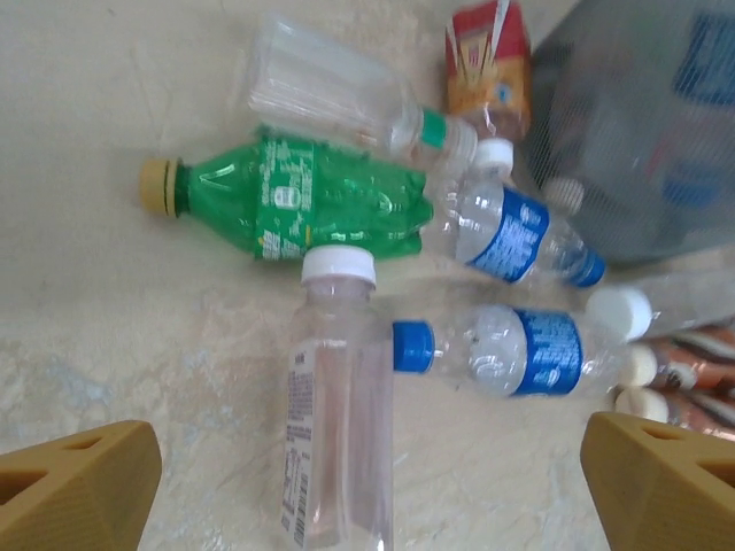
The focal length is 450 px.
Input: the fingertips are the origin. camera axes are x right, y down, z forward. where is the green bottle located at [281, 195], in millimetres?
Output: (-45, -76, 149)
